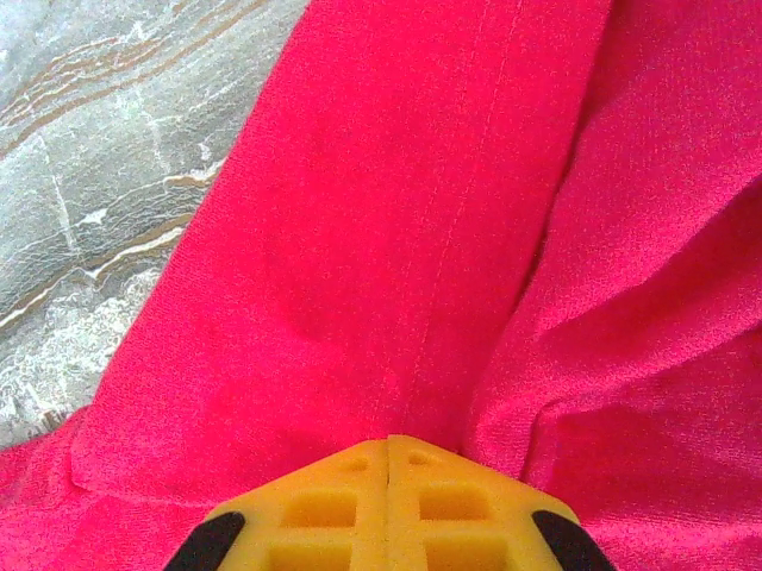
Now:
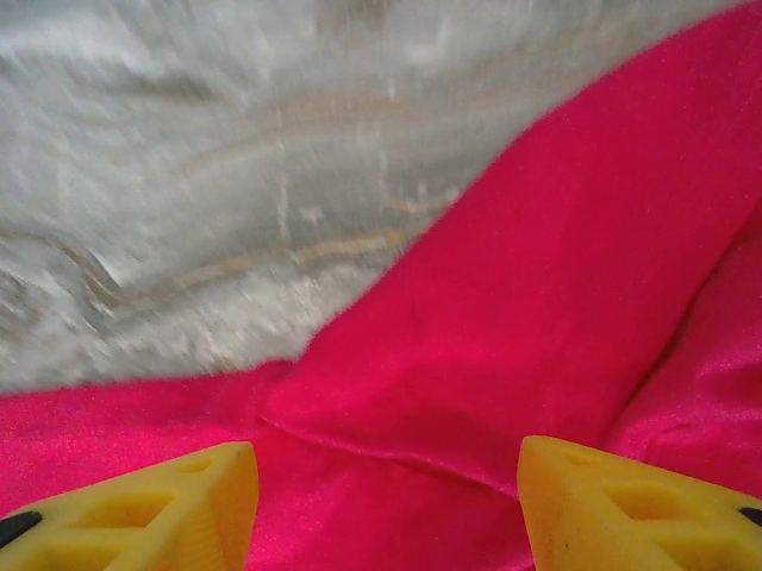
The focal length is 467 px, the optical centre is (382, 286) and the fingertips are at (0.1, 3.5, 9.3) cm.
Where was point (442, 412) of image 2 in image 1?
[277, 434]
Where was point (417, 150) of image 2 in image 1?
[186, 100]
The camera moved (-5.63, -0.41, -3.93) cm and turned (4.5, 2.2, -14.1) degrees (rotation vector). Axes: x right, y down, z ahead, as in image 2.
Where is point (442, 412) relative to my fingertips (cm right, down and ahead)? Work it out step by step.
Match in image 1: (277, 434)
Lens distortion: small
Corrected for the turn = (277, 434) rotated by (-4.5, -2.2, 14.1) degrees = (216, 443)
Disparity in x = 216 - 442 = -226 px
Pixels from centre = 216 - 382 = -166 px
Depth = (focal length * move right - pixels from centre * move ahead) / disparity = (467 * (-5.63) - (-166) * (-3.93)) / (-226) = (-2629.21 - 652.38) / (-226) = -3281.59 / (-226) = 14.5 cm
Right of the camera = (x - centre x) * depth / focal length = (442 - 382) * 14.5 / 467 = 1.9 cm
Down from the camera = (y - centre y) * depth / focal length = (412 - 286) * 14.5 / 467 = 3.9 cm
Offset = (right, down, depth) - fingertips = (1.9, 3.9, 14.5) - (0.1, 3.5, 9.3) = (1.8, 0.4, 5.2) cm
Between the fingers? no
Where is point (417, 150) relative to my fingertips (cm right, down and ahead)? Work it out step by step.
Match in image 1: (186, 100)
Lens distortion: small
Corrected for the turn = (186, 100) rotated by (-4.5, -2.2, 14.1) degrees = (218, 96)
Disparity in x = 218 - 417 = -199 px
Pixels from centre = 218 - 382 = -164 px
Depth = (focal length * move right - pixels from centre * move ahead) / disparity = (467 * (-5.63) - (-164) * (-3.93)) / (-199) = (-2629.21 - 644.52) / (-199) = -3273.73 / (-199) = 16.5 cm
Right of the camera = (x - centre x) * depth / focal length = (417 - 382) * 16.5 / 467 = 1.2 cm
Down from the camera = (y - centre y) * depth / focal length = (150 - 286) * 16.5 / 467 = -4.8 cm
Offset = (right, down, depth) - fingertips = (1.2, -4.8, 16.5) - (0.1, 3.5, 9.3) = (1.1, -8.3, 7.2) cm
Between the fingers? no
